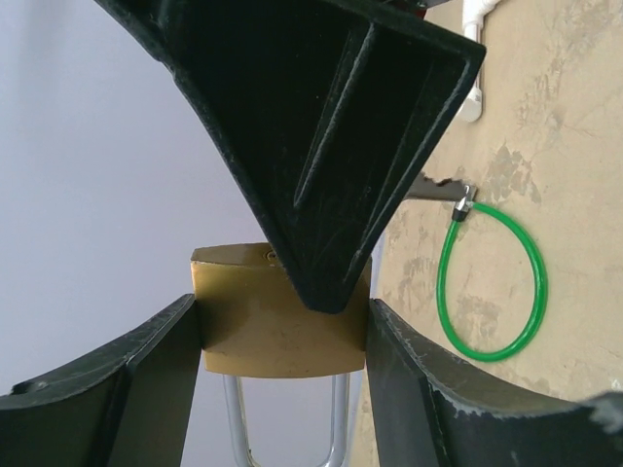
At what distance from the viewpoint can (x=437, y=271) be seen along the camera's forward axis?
2.273 ft

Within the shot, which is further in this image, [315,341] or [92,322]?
[92,322]

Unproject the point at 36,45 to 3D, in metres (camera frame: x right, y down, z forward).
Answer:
(-0.407, -0.278, 0.609)

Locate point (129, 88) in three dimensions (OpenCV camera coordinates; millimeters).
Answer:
(-291, -232, 664)

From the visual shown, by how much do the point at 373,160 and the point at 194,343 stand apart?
0.076 m

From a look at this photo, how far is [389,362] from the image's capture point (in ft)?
0.333

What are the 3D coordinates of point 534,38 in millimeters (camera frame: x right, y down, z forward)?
(322, -281, 604)

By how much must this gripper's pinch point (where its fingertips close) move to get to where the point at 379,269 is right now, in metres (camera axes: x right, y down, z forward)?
(0.146, 0.048, 0.701)

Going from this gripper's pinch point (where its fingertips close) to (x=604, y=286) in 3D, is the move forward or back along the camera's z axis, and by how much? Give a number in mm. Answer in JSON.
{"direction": "forward", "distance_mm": 308}

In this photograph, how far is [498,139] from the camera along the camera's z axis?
63.0 centimetres

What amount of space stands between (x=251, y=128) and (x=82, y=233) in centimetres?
63.7

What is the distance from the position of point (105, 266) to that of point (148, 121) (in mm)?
243

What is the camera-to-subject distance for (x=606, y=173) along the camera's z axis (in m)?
0.476

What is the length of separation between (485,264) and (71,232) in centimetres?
62.1

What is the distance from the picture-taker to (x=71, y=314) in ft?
2.084

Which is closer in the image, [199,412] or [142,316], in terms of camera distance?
[142,316]

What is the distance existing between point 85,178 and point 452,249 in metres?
0.586

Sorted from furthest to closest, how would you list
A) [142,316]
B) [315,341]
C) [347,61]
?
[142,316], [315,341], [347,61]

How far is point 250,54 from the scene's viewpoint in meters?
0.093

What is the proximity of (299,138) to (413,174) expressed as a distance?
0.029 metres

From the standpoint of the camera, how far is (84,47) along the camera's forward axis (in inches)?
24.99

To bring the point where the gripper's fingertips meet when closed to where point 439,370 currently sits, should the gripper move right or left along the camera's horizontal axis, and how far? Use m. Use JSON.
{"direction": "right", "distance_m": 0.035}

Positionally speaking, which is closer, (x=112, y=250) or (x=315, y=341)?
(x=315, y=341)

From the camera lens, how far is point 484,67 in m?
0.685

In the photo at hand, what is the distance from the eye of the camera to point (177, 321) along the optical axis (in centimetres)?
11.3

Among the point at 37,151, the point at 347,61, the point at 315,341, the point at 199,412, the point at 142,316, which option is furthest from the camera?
the point at 199,412

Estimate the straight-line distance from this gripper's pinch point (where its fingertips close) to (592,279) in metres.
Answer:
0.457
